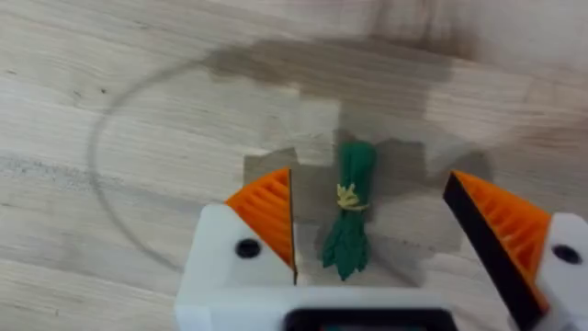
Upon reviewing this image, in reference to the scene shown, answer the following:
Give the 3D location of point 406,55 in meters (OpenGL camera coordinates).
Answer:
(0.079, 0.077, -0.229)

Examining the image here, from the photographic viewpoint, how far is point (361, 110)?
0.238m

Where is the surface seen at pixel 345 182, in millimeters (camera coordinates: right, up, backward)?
(38, -9, -232)

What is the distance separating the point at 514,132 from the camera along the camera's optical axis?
236 mm

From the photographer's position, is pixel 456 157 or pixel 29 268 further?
pixel 29 268

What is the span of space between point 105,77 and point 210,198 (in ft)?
0.378

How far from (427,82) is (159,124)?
0.638ft

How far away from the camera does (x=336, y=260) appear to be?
24.1cm

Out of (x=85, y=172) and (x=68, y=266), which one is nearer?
(x=85, y=172)

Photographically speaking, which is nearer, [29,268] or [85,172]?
[85,172]

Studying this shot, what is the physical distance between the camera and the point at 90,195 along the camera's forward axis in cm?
26.3

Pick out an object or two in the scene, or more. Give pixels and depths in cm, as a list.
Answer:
- green vegetable [350, 213]: 23.6 cm
- desk [109, 109]: 24.6 cm

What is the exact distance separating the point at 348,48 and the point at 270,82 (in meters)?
0.059

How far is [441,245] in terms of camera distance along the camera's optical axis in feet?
0.844

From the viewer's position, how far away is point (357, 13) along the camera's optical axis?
0.737ft

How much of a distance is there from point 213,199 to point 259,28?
0.128 metres

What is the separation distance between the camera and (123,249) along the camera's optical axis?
0.272 meters

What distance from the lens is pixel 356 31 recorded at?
0.227m
